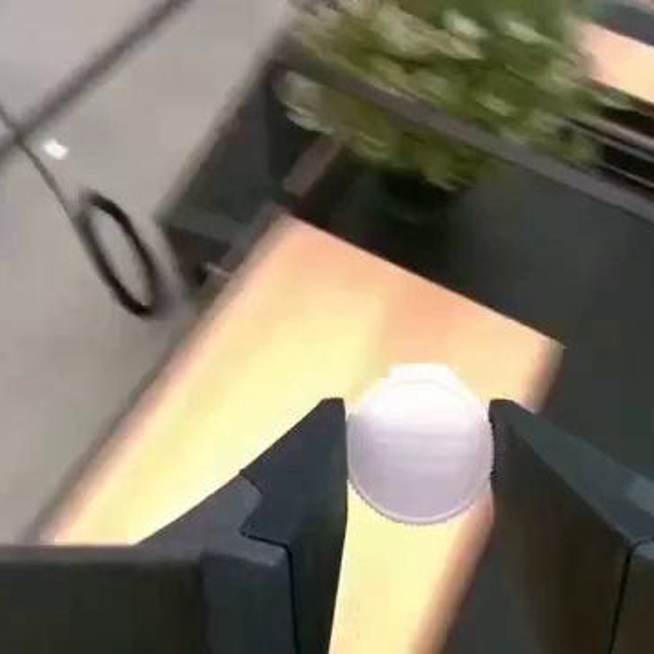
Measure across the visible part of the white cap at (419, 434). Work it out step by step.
True size ≈ 2.7 cm
Edges: (419, 366), (419, 522)
Apparent size = 522 - 366 = 156 px
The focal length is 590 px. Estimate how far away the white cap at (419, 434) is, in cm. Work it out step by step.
Depth = focal length * true size / apparent size = 590 * 2.7 / 156 = 10.2 cm
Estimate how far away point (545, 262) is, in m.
0.463
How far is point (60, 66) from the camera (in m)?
1.670
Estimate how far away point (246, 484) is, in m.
0.074
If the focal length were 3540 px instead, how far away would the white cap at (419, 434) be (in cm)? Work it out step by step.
Depth = focal length * true size / apparent size = 3540 * 2.7 / 156 = 61.3 cm
